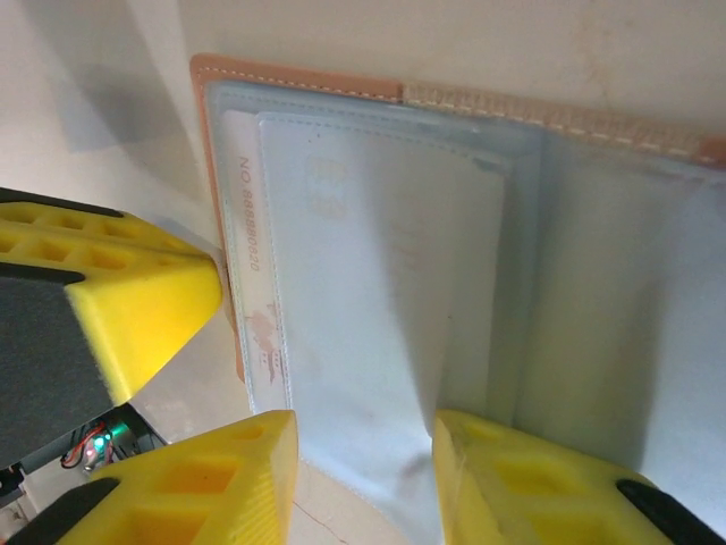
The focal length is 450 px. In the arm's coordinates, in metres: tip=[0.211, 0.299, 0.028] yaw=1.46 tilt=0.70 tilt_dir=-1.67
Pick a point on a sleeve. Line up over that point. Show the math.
Sleeve: pixel (374, 341)
Where the gripper would land: (402, 400)
Offset right in the picture ≈ -0.008 m
Offset up in the picture ≈ 0.012 m
Picture right, in the arm's axes = (cos(yaw), sin(yaw)) = (cos(1.46), sin(1.46)) = (0.111, 0.994)
Picture up, in the arm's axes = (-sin(yaw), cos(yaw)) = (-0.994, 0.111)
Move = offset right × picture right + offset up × picture up = -0.008 × (0.111, 0.994) + 0.012 × (-0.994, 0.111) = (-0.013, -0.007) m
Target = tip + move = (0.211, 0.299) + (-0.013, -0.007) = (0.198, 0.292) m
Distance to move = √((-0.013)² + (-0.007)²) = 0.015 m
Lined up to begin with (within 0.02 m)? 0.015 < 0.02, so yes
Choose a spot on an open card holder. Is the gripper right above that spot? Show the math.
Open card holder: pixel (295, 80)
Where the gripper would land: (402, 400)
Offset right in the picture ≈ -0.033 m
Offset up in the picture ≈ 0.066 m
Picture right, in the arm's axes = (cos(yaw), sin(yaw)) = (cos(1.46), sin(1.46)) = (0.111, 0.994)
Picture up, in the arm's axes = (-sin(yaw), cos(yaw)) = (-0.994, 0.111)
Move = offset right × picture right + offset up × picture up = -0.033 × (0.111, 0.994) + 0.066 × (-0.994, 0.111) = (-0.069, -0.025) m
Target = tip + move = (0.211, 0.299) + (-0.069, -0.025) = (0.142, 0.274) m
Distance to move = √((-0.069)² + (-0.025)²) = 0.073 m
Lined up (within 0.02 m)? 0.073 ≥ 0.02, so no
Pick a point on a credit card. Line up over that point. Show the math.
Credit card: pixel (247, 227)
Where the gripper would land: (402, 400)
Offset right in the picture ≈ -0.050 m
Offset up in the picture ≈ 0.031 m
Picture right, in the arm's axes = (cos(yaw), sin(yaw)) = (cos(1.46), sin(1.46)) = (0.111, 0.994)
Picture up, in the arm's axes = (-sin(yaw), cos(yaw)) = (-0.994, 0.111)
Move = offset right × picture right + offset up × picture up = -0.050 × (0.111, 0.994) + 0.031 × (-0.994, 0.111) = (-0.036, -0.046) m
Target = tip + move = (0.211, 0.299) + (-0.036, -0.046) = (0.175, 0.253) m
Distance to move = √((-0.036)² + (-0.046)²) = 0.058 m
Lined up to begin with (within 0.02 m)? 0.058 ≥ 0.02, so no
